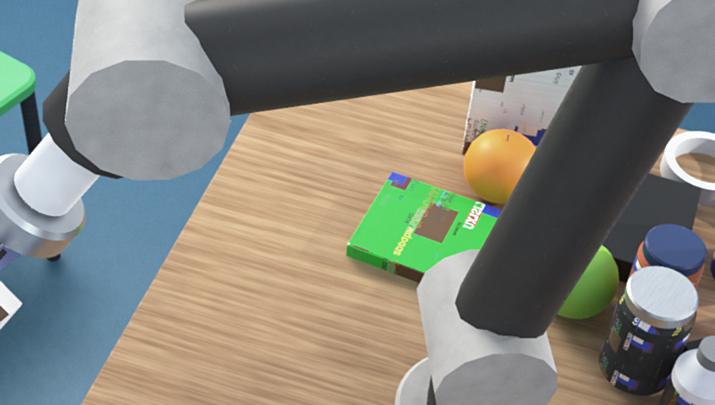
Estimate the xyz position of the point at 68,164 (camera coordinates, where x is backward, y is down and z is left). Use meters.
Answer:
(-0.819, -0.025, 0.196)

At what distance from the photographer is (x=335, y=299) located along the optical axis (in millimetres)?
1221

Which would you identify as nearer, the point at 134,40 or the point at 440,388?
the point at 134,40

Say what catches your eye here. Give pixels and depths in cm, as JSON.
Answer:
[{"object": "jar", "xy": [648, 330], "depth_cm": 109.1}]

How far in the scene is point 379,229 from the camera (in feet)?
4.165

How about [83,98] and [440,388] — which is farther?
[440,388]

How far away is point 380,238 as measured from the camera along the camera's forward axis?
1.260 meters

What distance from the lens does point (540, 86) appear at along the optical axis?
51.09 inches

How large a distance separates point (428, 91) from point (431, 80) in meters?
0.688

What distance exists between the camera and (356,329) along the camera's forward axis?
3.922ft

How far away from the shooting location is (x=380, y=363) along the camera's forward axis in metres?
1.168

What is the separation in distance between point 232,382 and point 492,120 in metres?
0.425

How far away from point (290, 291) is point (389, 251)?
0.365 ft

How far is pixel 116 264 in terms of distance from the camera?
2.399 metres

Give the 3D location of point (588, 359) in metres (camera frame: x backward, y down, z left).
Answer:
(-1.189, 0.154, -0.228)

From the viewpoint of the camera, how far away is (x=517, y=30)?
750 mm

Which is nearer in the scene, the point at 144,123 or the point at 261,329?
the point at 144,123

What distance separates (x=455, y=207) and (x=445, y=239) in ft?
0.163
